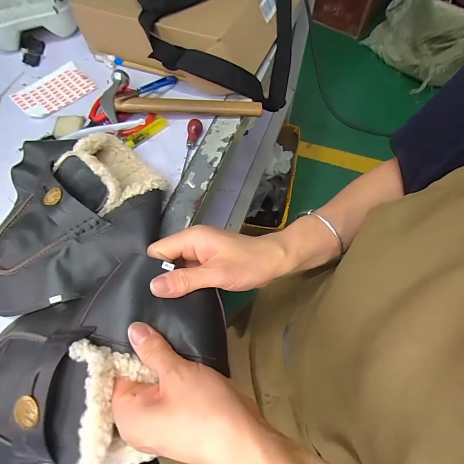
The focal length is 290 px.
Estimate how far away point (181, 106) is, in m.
0.424
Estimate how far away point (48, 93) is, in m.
0.475
